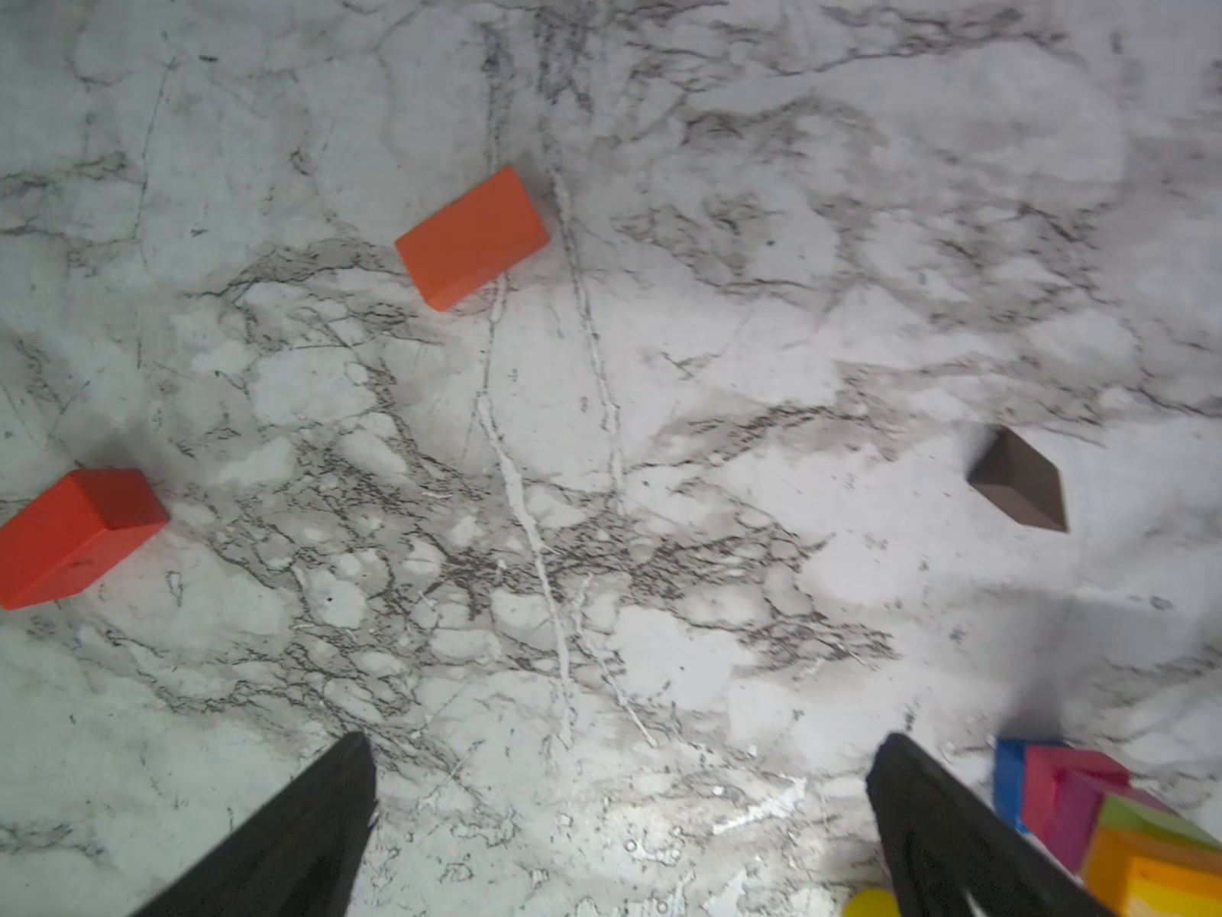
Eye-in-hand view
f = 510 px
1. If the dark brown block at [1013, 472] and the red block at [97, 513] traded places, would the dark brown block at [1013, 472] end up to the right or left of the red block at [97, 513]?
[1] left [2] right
1
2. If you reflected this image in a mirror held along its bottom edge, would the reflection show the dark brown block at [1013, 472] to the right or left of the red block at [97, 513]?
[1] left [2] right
2
